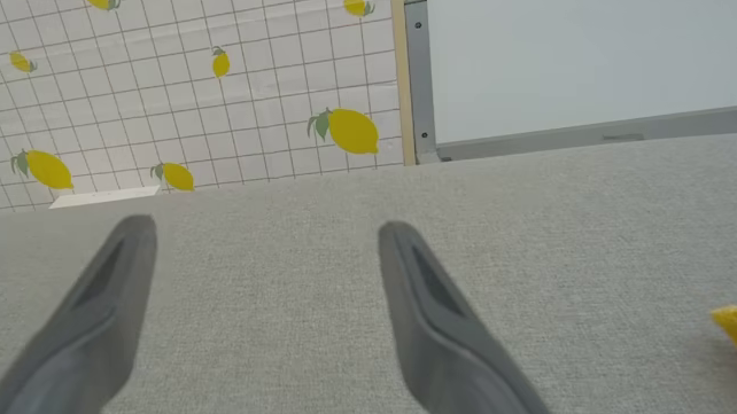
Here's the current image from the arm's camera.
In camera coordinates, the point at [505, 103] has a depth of 115.2 cm.
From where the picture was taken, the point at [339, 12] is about 88.8 cm away.
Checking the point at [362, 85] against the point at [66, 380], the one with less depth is the point at [66, 380].
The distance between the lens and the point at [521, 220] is 38.4 cm.
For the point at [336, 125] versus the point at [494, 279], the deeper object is the point at [336, 125].
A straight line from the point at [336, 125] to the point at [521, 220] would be 63.4 cm long.
